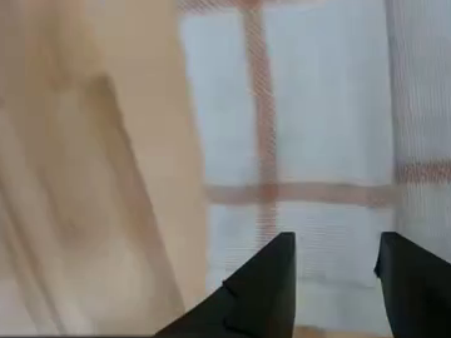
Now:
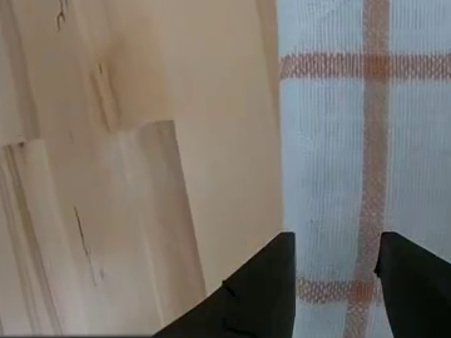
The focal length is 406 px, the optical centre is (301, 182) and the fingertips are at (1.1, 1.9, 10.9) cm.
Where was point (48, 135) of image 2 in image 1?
[7, 105]
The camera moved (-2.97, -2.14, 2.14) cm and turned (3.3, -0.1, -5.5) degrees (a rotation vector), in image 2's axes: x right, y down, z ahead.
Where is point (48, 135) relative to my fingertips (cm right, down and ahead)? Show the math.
In image 1: (7, 105)
Lens distortion: small
Without the rotation = (7, 105) rotated by (-3.3, 0.1, 5.5) degrees = (19, 102)
Shift in y = 102 − 135 = -33 px
Pixels from centre = 102 − 182 = -80 px
Depth = (focal length × move down − pixels from centre × move ahead) / shift = (406 × (-2.14) − (-80) × 2.14) / (-33) = (-868.84 − (-171.2)) / (-33) = -697.64 / (-33) = 21.1 cm
Right of the camera ≈ -13.3 cm
Down from the camera ≈ -2.5 cm
From the fingertips = (right, down, depth) − fingertips = (-13.3, -2.5, 21.1) − (1.1, 1.9, 10.9) = (-14.4, -4.4, 10.2) cm
Between the fingers? no
